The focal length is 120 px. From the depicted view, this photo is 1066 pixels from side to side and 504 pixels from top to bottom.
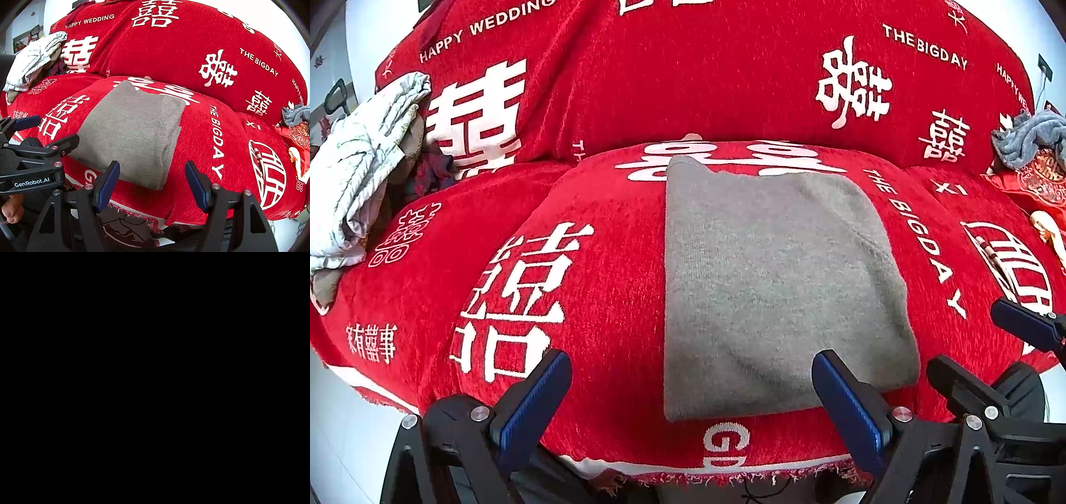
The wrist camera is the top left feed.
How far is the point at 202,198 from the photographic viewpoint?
6.9cm

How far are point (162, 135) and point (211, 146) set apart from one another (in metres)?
0.152

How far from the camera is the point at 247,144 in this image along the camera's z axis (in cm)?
31.7

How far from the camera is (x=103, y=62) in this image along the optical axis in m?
0.579

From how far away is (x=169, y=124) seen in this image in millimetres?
228

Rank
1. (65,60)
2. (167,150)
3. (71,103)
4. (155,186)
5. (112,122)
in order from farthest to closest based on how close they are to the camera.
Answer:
(65,60) → (71,103) → (112,122) → (167,150) → (155,186)

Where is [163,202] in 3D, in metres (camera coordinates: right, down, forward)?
(0.022, 0.144, 0.216)

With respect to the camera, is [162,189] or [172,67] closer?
[162,189]

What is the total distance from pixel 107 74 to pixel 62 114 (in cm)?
44.2

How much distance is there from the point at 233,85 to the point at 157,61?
0.397m

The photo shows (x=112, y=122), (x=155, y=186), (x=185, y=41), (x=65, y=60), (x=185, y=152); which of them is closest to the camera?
(x=155, y=186)

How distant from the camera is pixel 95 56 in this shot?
0.551 meters

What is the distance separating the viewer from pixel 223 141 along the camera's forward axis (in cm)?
29.4

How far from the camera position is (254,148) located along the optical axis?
1.057 feet

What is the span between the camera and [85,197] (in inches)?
2.43

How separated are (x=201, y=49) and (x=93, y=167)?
0.612 meters

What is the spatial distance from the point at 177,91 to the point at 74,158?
47.2 cm

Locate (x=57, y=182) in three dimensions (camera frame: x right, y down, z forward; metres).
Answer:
(-0.080, 0.042, 0.070)

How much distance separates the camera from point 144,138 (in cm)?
21.6

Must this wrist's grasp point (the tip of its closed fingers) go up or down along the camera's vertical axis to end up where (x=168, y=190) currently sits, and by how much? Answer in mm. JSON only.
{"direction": "down", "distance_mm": 80}

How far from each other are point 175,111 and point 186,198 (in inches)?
7.53

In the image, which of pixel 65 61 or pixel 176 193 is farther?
pixel 65 61

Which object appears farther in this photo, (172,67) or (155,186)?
(172,67)

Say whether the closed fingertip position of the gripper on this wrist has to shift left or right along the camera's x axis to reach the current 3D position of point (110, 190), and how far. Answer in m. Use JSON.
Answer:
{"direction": "left", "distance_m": 0.035}

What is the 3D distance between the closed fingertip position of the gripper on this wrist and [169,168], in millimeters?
83

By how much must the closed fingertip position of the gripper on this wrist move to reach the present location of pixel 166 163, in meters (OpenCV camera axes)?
(0.024, 0.018, 0.073)

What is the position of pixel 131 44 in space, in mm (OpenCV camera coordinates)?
(-105, -446, 482)
